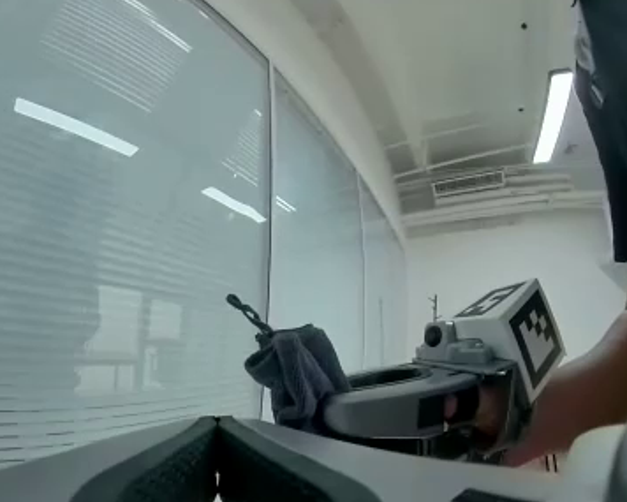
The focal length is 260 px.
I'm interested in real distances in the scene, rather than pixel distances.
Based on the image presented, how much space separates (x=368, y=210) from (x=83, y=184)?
1.956 meters

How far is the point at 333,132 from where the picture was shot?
172.9 centimetres

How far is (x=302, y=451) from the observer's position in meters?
0.068

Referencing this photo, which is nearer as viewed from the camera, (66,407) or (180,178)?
(66,407)

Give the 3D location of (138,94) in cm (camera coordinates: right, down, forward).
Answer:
(-37.2, -39.0, 49.3)

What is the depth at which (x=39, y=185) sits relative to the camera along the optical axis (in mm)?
284

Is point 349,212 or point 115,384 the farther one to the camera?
point 349,212

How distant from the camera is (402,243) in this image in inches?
132.40

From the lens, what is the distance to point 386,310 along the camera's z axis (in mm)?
2240

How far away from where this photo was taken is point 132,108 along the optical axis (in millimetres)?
476

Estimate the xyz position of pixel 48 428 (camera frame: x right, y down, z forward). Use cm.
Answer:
(-40.2, 28.9, 22.1)

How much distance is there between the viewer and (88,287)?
342 mm

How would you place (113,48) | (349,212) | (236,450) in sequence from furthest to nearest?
(349,212) > (113,48) > (236,450)

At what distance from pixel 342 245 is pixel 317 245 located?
31.3 cm

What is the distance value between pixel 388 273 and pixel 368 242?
0.577 m

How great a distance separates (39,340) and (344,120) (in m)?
2.243

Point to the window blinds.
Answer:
(57, 240)

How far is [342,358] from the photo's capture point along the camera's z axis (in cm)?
132.3
